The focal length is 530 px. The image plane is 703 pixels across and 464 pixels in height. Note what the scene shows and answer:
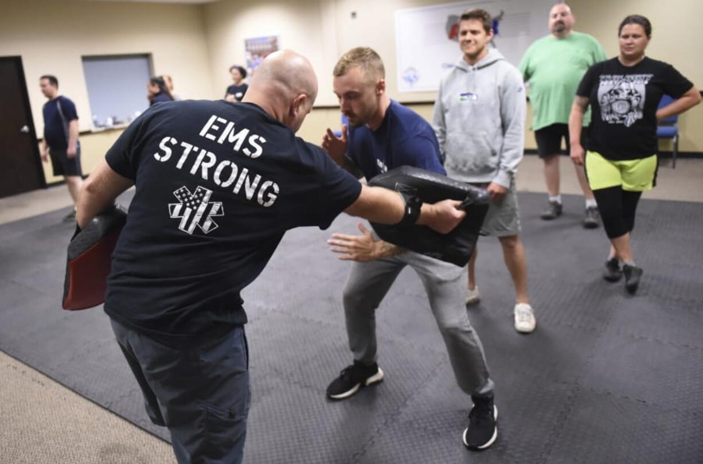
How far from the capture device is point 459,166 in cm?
270

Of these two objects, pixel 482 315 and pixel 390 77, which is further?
pixel 390 77

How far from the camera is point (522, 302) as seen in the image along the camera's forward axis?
2.80 metres

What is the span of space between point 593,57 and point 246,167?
400 centimetres

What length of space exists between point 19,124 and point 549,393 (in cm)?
781

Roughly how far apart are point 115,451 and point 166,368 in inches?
40.0

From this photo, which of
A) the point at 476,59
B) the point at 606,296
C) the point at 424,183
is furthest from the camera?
the point at 606,296

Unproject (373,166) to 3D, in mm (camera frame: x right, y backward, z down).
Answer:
(85, -2039, -251)

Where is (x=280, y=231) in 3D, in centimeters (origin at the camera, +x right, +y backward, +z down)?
(-17, -130, 0)

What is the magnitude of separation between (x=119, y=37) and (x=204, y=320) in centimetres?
864

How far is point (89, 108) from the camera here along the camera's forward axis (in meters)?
8.15

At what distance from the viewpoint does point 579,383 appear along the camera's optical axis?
7.38 ft

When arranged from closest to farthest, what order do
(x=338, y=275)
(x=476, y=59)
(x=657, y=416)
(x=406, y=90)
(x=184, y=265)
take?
1. (x=184, y=265)
2. (x=657, y=416)
3. (x=476, y=59)
4. (x=338, y=275)
5. (x=406, y=90)

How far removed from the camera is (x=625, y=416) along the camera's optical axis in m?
2.03

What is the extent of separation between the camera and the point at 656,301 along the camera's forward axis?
115 inches

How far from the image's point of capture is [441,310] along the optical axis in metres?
1.84

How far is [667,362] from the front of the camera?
2.35 metres

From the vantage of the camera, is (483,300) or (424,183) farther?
(483,300)

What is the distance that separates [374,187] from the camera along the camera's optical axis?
141cm

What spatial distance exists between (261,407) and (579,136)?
2.36 m

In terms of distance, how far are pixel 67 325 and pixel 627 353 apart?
3034 mm

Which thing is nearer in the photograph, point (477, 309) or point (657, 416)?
point (657, 416)

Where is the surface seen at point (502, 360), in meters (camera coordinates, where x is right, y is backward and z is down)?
(0.70, -2.47, 0.60)
